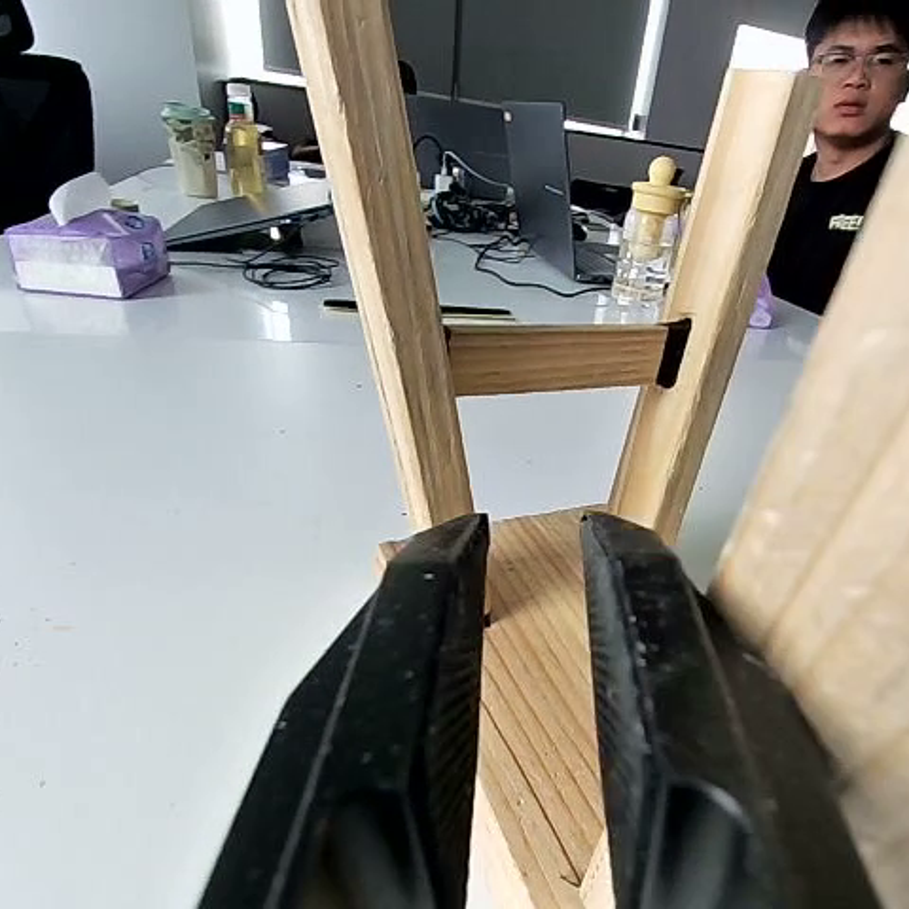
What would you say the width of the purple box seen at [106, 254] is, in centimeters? About 7.6 cm
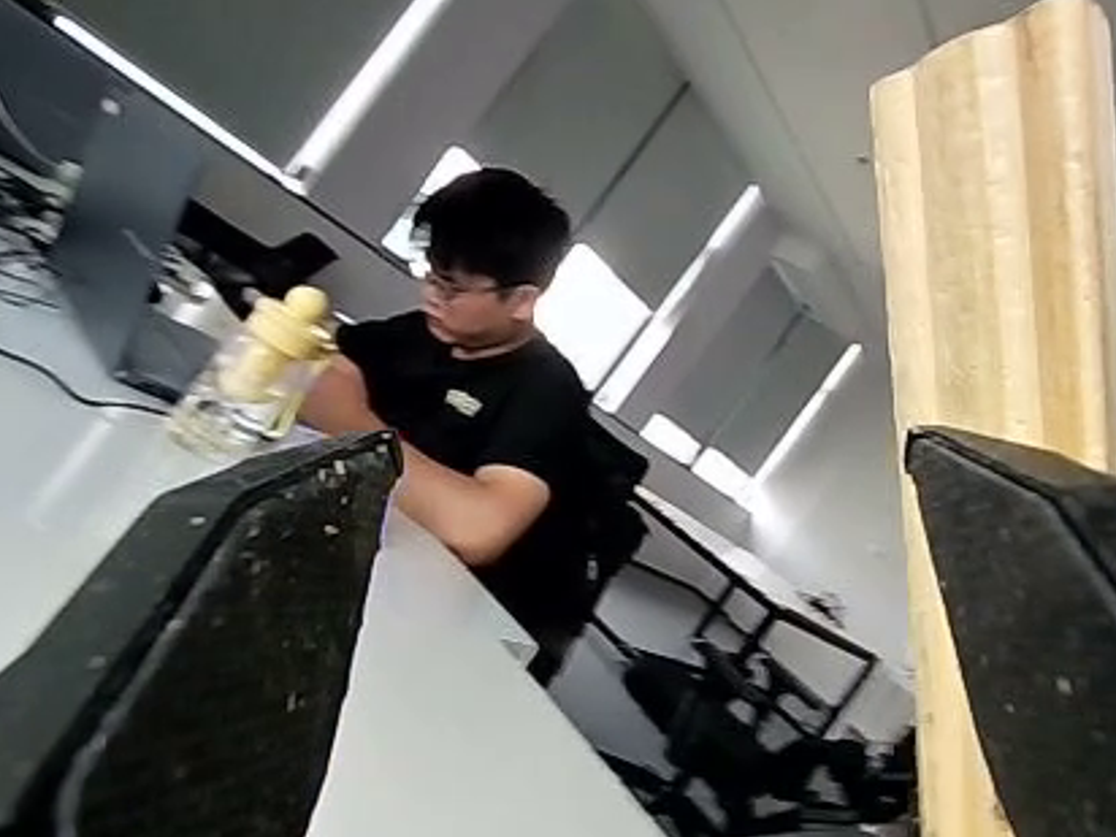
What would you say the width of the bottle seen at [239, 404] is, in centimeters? About 8.7 cm
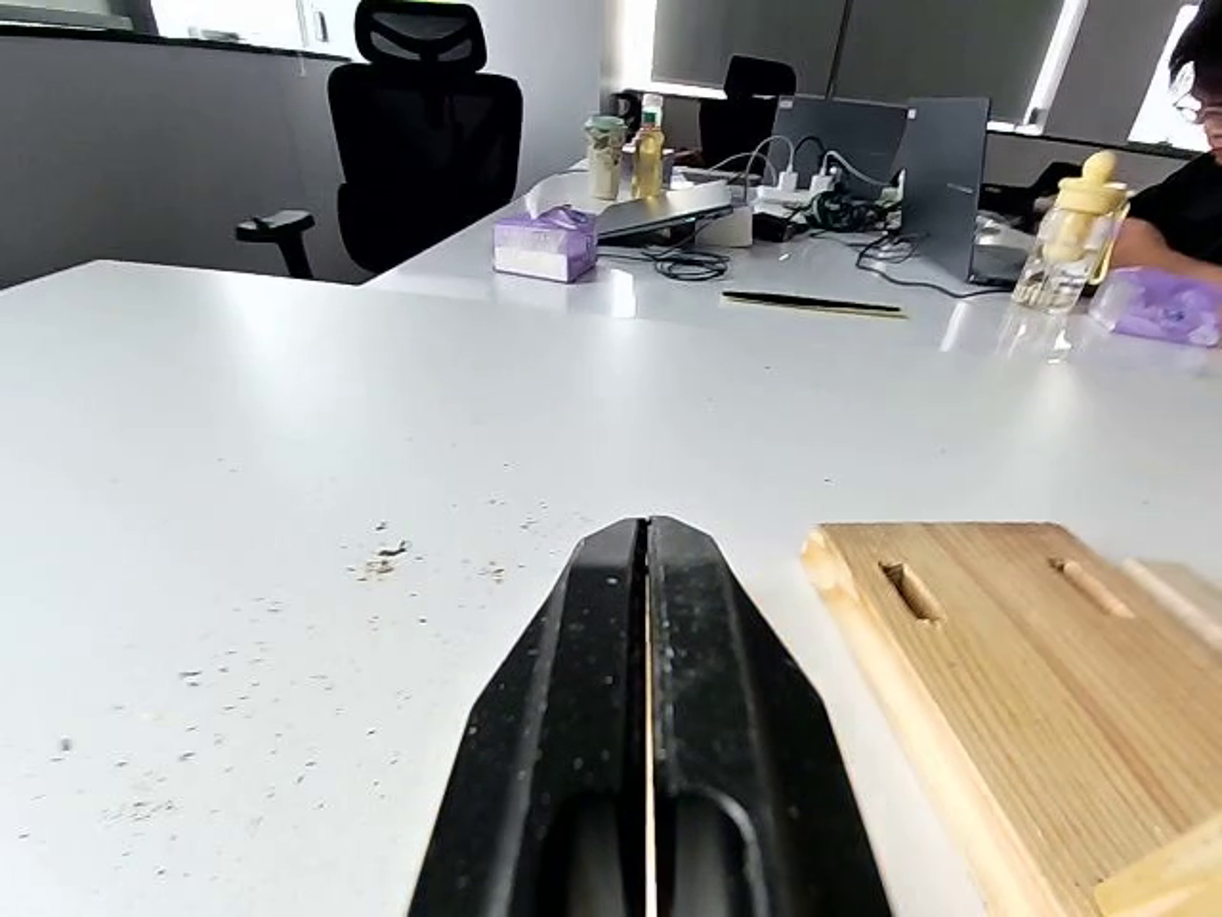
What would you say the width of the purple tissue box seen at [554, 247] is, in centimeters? About 7.5 cm
